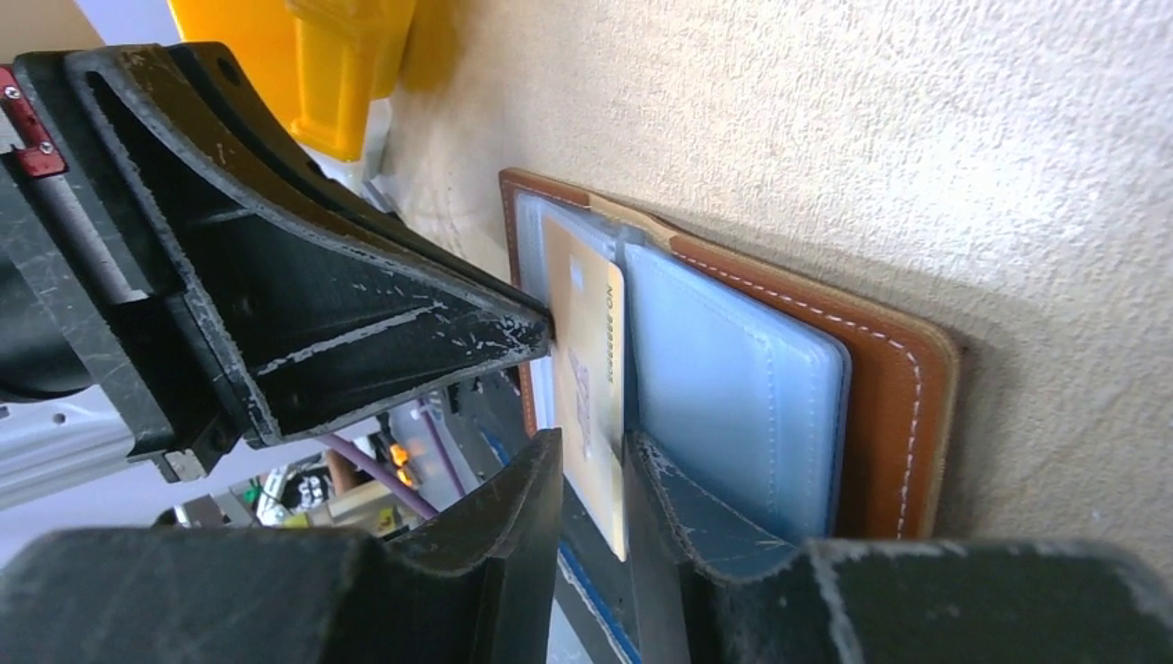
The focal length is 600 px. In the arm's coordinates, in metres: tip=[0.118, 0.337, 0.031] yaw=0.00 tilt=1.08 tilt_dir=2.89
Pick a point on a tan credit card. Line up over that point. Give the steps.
Tan credit card: pixel (584, 275)
Where the gripper would land: (662, 418)
Gap right in the image ~ -0.024 m
Gap up in the image ~ 0.033 m
Image right, in the arm's axes = (cos(yaw), sin(yaw)) = (cos(0.00), sin(0.00)) = (1.000, 0.000)
Image up, in the arm's axes = (-sin(yaw), cos(yaw)) = (0.000, 1.000)
Move = gap right * image right + gap up * image up = -0.024 * (1.000, 0.000) + 0.033 * (0.000, 1.000) = (-0.024, 0.033) m
Goal = tip + move = (0.118, 0.337) + (-0.024, 0.033) = (0.094, 0.370) m
Length of the move = sqrt((-0.024)**2 + 0.033**2) = 0.041 m
Lined up before moving (within 0.02 m)? 0.041 >= 0.02, so no
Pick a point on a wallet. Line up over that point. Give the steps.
Wallet: pixel (791, 381)
Where the gripper would land: (662, 418)
Gap right in the image ~ 0.045 m
Gap up in the image ~ 0.046 m
Image right, in the arm's axes = (cos(yaw), sin(yaw)) = (cos(0.00), sin(0.00)) = (1.000, 0.000)
Image up, in the arm's axes = (-sin(yaw), cos(yaw)) = (0.000, 1.000)
Move = gap right * image right + gap up * image up = 0.045 * (1.000, 0.000) + 0.046 * (0.000, 1.000) = (0.045, 0.046) m
Goal = tip + move = (0.118, 0.337) + (0.045, 0.046) = (0.163, 0.383) m
Length of the move = sqrt(0.045**2 + 0.046**2) = 0.064 m
Lined up before moving (within 0.02 m)? 0.064 >= 0.02, so no
